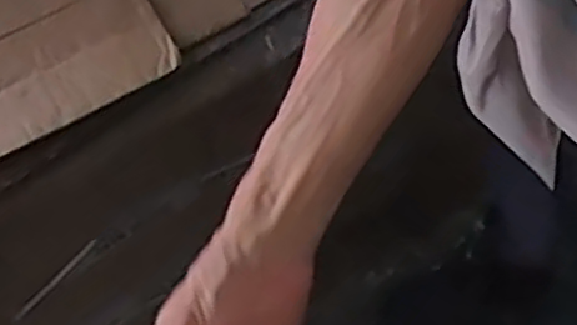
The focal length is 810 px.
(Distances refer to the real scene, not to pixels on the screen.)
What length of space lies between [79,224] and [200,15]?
9.18 inches

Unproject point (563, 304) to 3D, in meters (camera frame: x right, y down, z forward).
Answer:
(0.456, 0.234, 1.325)

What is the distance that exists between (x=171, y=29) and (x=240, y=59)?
0.070 metres

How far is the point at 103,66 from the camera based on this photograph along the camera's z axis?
0.751 metres

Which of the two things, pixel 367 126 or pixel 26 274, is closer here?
pixel 367 126

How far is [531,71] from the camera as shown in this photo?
0.416 meters

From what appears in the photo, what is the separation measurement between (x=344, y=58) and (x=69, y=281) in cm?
51.4

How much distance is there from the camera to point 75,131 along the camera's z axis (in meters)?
0.731

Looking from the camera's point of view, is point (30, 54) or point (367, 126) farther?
point (30, 54)

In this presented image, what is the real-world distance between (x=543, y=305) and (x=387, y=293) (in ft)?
0.854

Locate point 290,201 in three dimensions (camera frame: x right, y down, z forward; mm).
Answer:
(2, 22, 474)

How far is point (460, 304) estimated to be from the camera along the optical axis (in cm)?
136.7

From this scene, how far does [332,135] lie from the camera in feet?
1.522

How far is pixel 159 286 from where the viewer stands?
98.4 cm

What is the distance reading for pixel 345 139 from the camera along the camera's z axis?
463 millimetres

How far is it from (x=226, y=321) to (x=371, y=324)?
36.18 inches

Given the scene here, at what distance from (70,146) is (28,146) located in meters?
0.035

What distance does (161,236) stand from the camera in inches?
35.68

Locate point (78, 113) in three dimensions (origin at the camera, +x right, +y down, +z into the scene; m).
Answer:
(-0.185, -0.045, 0.730)

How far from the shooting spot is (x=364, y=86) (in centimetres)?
45.6
